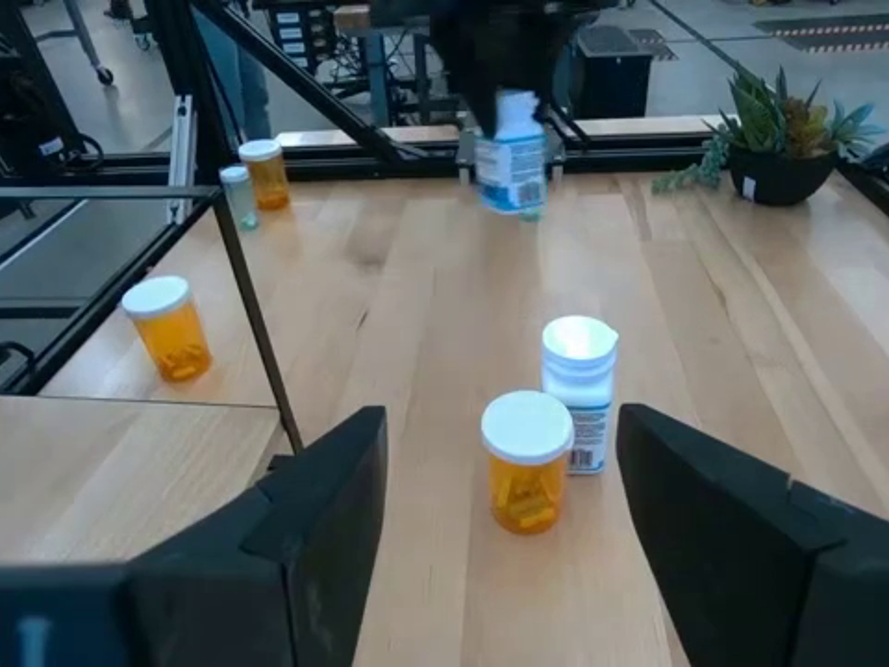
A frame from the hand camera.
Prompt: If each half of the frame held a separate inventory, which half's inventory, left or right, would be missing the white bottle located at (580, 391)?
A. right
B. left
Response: B

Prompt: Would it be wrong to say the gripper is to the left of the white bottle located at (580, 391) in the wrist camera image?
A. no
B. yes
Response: A

